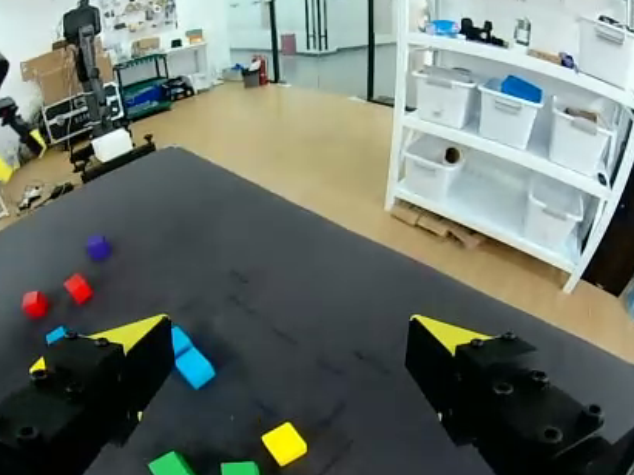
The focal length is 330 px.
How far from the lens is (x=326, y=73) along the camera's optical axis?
3.546m

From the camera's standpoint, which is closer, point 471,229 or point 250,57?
point 471,229

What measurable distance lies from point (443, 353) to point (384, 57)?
350.5 centimetres

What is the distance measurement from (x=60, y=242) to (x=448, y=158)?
1.482 meters

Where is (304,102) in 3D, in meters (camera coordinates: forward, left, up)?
(3.334, 0.126, 1.463)

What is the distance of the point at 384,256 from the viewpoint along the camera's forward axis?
48.3 cm

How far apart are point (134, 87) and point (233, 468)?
3874 mm

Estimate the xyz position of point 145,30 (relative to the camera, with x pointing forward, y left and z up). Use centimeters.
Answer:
(296.9, 207.8, 249.0)

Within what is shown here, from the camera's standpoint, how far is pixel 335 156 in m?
2.343

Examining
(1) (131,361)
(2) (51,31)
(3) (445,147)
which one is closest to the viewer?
(1) (131,361)

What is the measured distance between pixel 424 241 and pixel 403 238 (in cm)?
11.4

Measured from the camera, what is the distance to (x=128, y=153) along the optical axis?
2.077 meters

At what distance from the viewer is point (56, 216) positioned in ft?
1.829

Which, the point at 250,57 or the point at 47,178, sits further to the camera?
the point at 250,57

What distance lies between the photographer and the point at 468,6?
1.283 m

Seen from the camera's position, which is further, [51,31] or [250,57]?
[250,57]

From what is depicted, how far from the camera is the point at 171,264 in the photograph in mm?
469

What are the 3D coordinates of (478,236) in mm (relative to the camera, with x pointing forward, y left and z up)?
(1549, -840, -11)

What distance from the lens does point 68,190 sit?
1951 millimetres

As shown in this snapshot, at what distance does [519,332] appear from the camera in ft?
1.182

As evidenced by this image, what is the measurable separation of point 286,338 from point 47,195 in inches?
103.78

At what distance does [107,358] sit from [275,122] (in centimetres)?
302.9

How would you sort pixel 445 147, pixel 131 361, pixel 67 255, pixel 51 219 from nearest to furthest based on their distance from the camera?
pixel 131 361 → pixel 67 255 → pixel 51 219 → pixel 445 147
